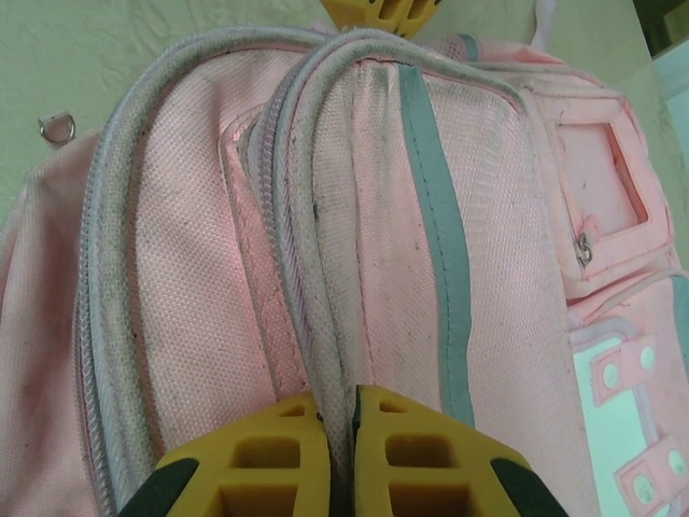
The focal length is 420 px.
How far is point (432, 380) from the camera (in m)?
0.125
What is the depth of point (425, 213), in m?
0.124
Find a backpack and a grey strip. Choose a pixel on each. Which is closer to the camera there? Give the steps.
Backpack: at (303, 210), depth ≈ 8.3 cm
Grey strip: at (436, 194), depth ≈ 12.7 cm
Comparison: 8.3 < 12.7
Closer: backpack
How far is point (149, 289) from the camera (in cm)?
8.6
